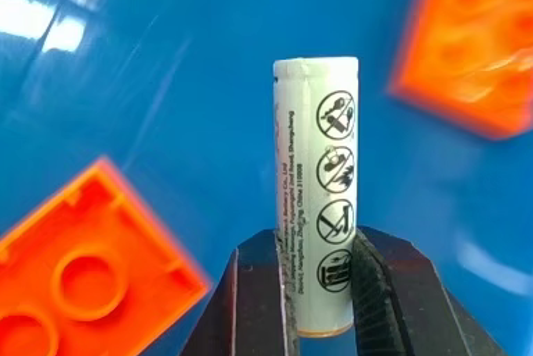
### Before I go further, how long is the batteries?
1.9 inches

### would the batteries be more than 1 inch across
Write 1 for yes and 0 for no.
0

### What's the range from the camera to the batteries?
3.6 inches

